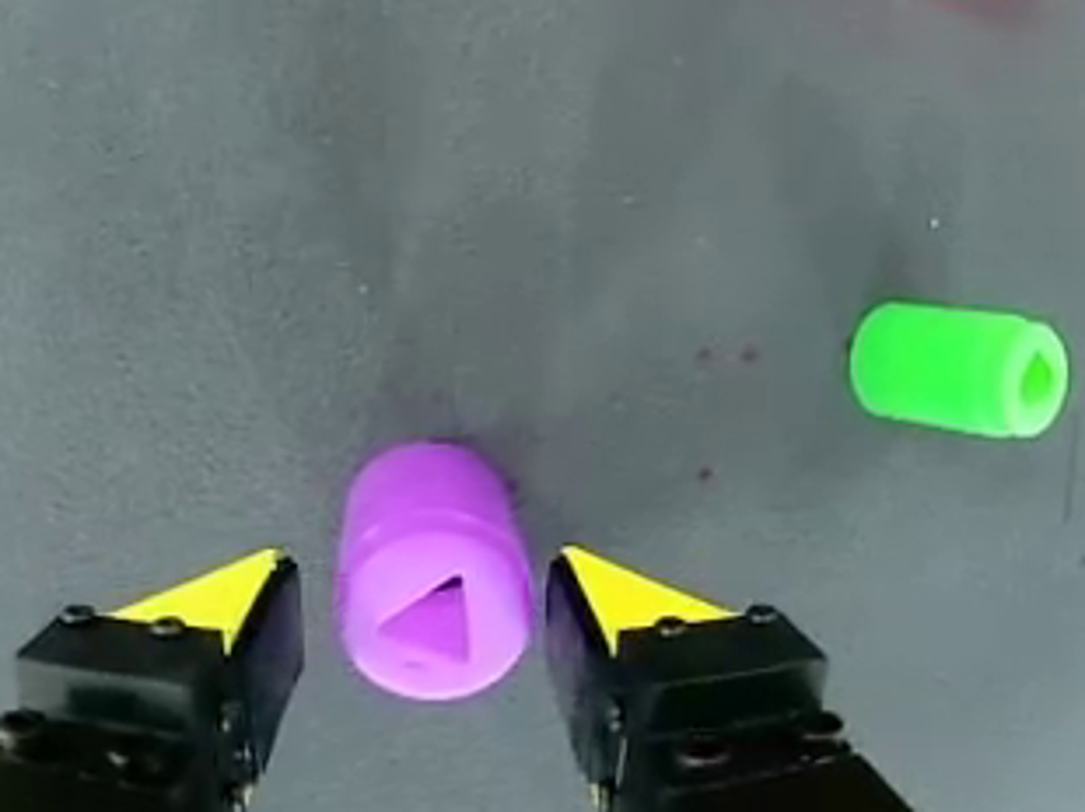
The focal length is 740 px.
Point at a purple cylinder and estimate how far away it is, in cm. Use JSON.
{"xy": [435, 572], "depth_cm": 10.4}
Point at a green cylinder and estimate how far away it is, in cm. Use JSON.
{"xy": [950, 369], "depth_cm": 12.6}
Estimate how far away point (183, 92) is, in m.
0.156
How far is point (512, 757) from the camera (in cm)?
16.2
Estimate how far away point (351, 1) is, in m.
0.157
